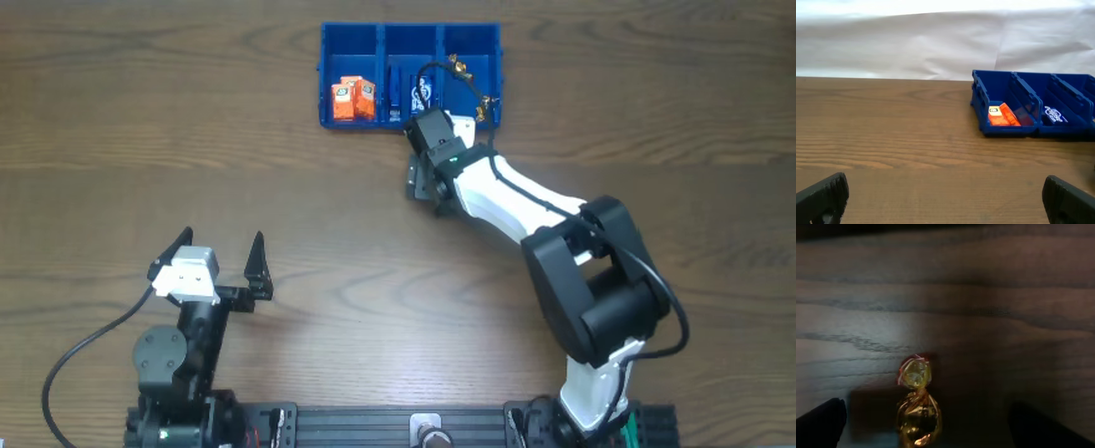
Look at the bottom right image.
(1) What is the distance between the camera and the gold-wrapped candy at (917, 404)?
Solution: 9.3 cm.
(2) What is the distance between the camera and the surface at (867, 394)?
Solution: 10.0 cm.
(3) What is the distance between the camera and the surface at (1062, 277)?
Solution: 10.5 cm.
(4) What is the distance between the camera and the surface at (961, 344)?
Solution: 10.3 cm.
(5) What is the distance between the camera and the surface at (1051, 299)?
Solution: 10.5 cm.
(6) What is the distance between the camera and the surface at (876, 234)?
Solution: 10.0 cm.
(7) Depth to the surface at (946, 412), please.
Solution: 10.2 cm.
